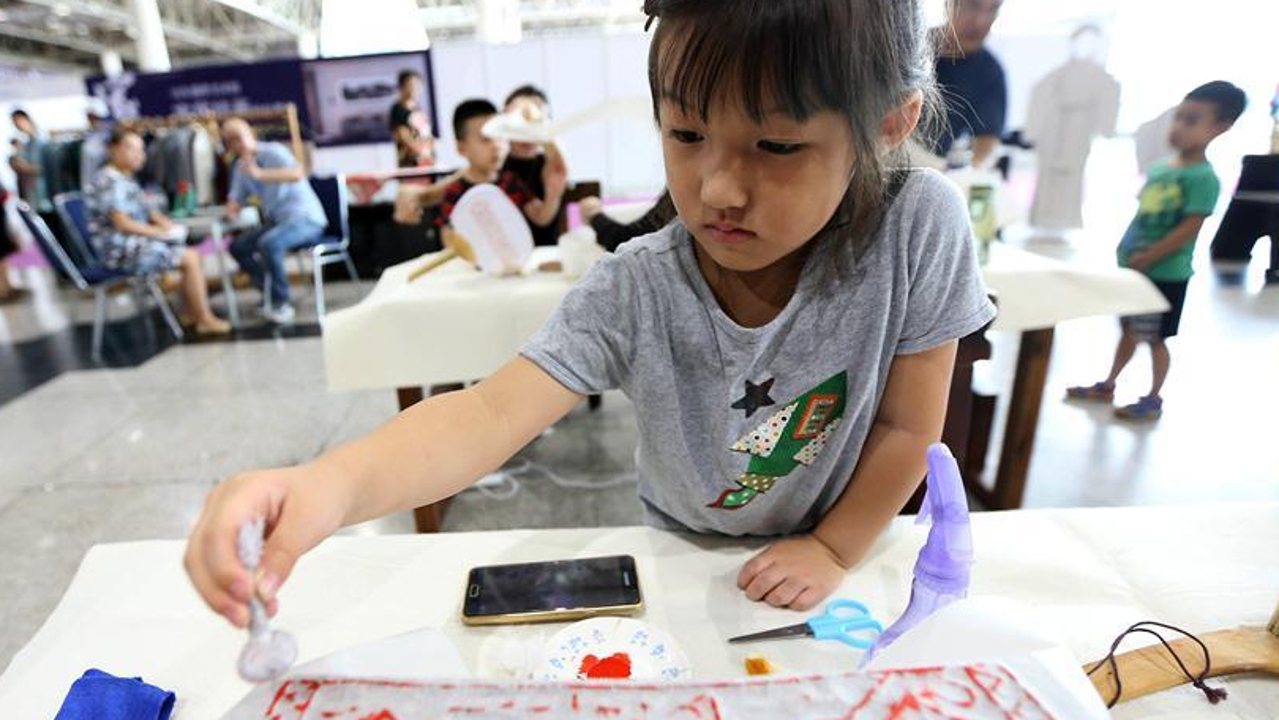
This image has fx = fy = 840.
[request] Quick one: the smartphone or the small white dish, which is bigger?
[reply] my pick is the smartphone
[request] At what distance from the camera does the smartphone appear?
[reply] I'd say 744 millimetres.
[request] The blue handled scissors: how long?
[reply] It measures roughly 126 millimetres.
